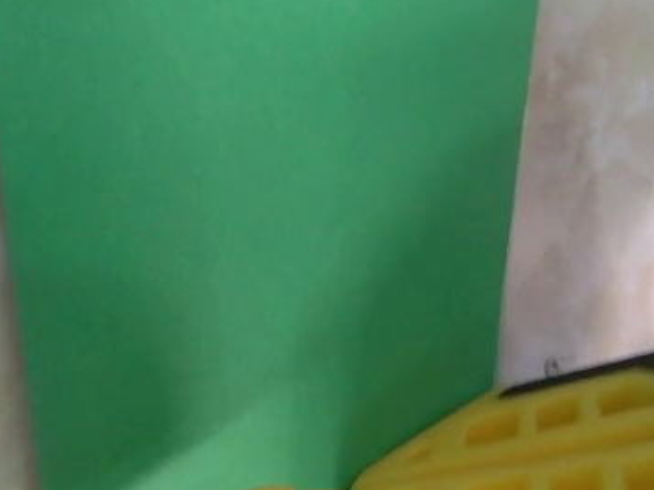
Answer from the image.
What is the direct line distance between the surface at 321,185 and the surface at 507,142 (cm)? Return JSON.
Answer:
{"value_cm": 5.4}
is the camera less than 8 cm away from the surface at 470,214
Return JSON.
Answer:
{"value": false}
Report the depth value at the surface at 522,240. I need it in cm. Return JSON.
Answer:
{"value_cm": 16.8}
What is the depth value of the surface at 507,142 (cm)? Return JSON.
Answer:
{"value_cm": 16.0}
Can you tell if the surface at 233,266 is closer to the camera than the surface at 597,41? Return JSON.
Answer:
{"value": true}
